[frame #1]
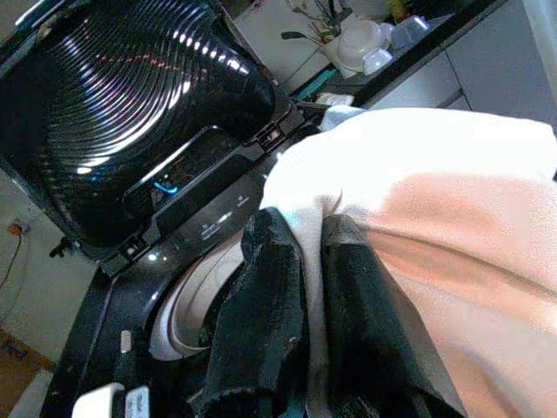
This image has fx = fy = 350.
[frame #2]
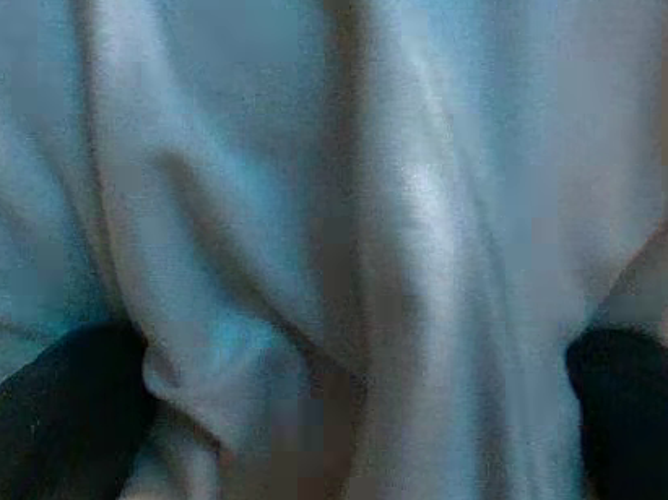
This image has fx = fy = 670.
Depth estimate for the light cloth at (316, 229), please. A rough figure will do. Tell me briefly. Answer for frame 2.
That's 7 centimetres.
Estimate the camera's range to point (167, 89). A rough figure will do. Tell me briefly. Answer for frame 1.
The camera is 58 centimetres from point (167, 89).
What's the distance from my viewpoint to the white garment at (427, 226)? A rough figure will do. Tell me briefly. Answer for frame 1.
The depth is 10 centimetres.
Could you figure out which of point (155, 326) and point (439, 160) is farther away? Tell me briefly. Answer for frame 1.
It would be point (155, 326).
